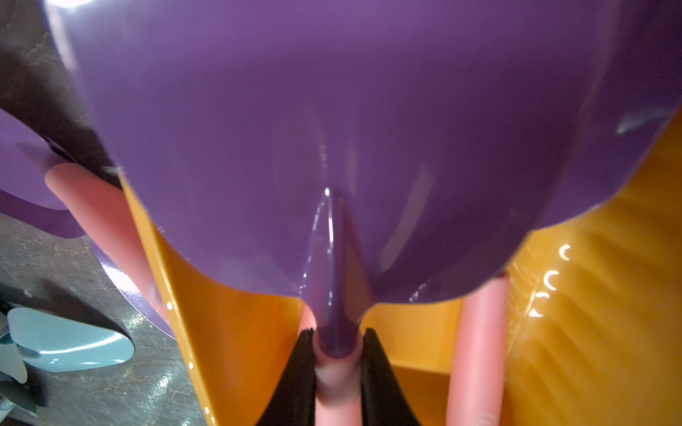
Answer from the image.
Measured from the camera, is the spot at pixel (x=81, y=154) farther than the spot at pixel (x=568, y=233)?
Yes

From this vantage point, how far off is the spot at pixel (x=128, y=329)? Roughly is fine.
21cm

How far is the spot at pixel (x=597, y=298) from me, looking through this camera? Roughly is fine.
10cm

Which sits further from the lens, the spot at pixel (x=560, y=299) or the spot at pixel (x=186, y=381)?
The spot at pixel (x=186, y=381)

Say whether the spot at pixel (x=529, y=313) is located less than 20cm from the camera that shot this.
Yes

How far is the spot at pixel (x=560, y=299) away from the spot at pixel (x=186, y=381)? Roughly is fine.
29cm

